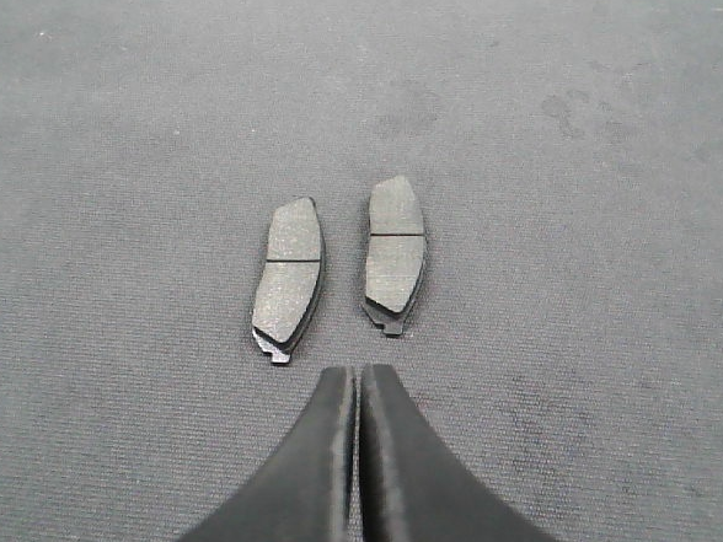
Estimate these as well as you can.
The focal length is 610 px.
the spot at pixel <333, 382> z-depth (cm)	11
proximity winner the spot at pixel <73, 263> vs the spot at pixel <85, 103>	spot at pixel <73, 263>
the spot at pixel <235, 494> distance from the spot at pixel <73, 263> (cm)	35
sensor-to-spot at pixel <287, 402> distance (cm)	33
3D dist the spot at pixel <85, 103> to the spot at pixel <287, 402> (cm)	29
